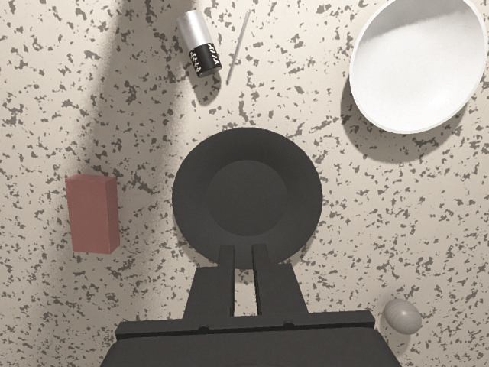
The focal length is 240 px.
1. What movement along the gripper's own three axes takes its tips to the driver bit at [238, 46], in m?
0.003 m to the left, 0.157 m up, 0.120 m forward
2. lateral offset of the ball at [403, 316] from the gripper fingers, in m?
0.192 m to the right
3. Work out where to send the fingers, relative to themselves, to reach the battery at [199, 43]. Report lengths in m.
0.038 m to the left, 0.154 m up, 0.099 m forward
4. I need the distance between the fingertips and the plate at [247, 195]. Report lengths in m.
0.118 m
